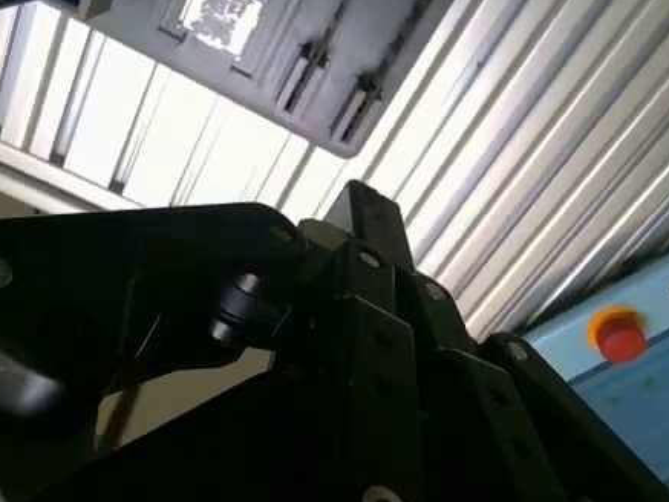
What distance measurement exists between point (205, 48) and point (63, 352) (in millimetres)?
292

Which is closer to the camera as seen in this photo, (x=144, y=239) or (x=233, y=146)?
(x=144, y=239)

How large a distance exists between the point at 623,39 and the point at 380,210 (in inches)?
10.24

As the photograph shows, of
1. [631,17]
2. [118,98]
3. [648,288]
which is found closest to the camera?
[631,17]

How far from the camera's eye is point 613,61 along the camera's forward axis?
341 millimetres

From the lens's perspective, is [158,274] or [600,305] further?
[600,305]

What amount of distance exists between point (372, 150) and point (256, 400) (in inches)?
12.05

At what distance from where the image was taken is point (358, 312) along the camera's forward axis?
0.307ft

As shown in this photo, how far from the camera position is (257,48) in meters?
0.33

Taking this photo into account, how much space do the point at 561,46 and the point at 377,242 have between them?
260 millimetres

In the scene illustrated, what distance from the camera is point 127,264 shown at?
0.09m

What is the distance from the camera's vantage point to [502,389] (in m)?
0.09

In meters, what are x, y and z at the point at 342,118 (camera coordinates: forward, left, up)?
(0.333, -0.004, 0.073)

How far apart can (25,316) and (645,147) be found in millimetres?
381

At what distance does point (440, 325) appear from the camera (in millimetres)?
113

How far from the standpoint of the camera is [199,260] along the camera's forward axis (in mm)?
95

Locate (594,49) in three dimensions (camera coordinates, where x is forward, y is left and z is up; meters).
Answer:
(0.338, -0.148, 0.114)

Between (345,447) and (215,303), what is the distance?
0.141 feet

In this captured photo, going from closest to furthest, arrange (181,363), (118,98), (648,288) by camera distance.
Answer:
(181,363) < (118,98) < (648,288)

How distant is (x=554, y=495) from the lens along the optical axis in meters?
0.07

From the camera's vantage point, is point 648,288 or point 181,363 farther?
point 648,288

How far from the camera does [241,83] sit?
341 millimetres

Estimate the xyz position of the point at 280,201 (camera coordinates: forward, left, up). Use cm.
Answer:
(39.4, 3.5, 3.2)
